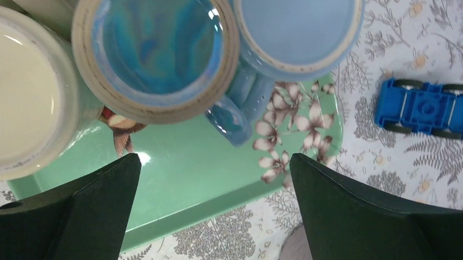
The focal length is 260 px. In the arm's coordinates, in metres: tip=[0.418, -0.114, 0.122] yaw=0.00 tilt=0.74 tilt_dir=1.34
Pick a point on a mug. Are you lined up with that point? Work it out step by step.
Mug: at (34, 108)
Going straight down, the gripper lands at: (195, 125)
Error right in the picture ≈ -0.102 m
Error up in the picture ≈ 0.027 m
Picture right, in the arm's axes = (cos(yaw), sin(yaw)) = (cos(0.00), sin(0.00)) = (1.000, 0.000)
Picture up, in the arm's axes = (-sin(yaw), cos(yaw)) = (0.000, 1.000)
Move = error right × picture right + error up × picture up = -0.102 × (1.000, 0.000) + 0.027 × (0.000, 1.000) = (-0.102, 0.027) m
New position = tip + move = (0.418, -0.114) + (-0.102, 0.027) = (0.316, -0.087) m
Length of the move = √((-0.102)² + 0.027²) = 0.106 m
Lined up (within 0.02 m)? 0.106 ≥ 0.02, so no
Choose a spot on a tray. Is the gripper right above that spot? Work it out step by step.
Tray: at (200, 180)
Going straight down, the gripper lands at: (195, 125)
Error right in the picture ≈ 0.005 m
Error up in the picture ≈ -0.056 m
Picture right, in the arm's axes = (cos(yaw), sin(yaw)) = (cos(0.00), sin(0.00)) = (1.000, 0.000)
Picture up, in the arm's axes = (-sin(yaw), cos(yaw)) = (0.000, 1.000)
Move = error right × picture right + error up × picture up = 0.005 × (1.000, 0.000) + (-0.056) × (0.000, 1.000) = (0.005, -0.056) m
New position = tip + move = (0.418, -0.114) + (0.005, -0.056) = (0.423, -0.170) m
Length of the move = √(0.005² + (-0.056)²) = 0.056 m
Lined up (within 0.02 m)? 0.056 ≥ 0.02, so no
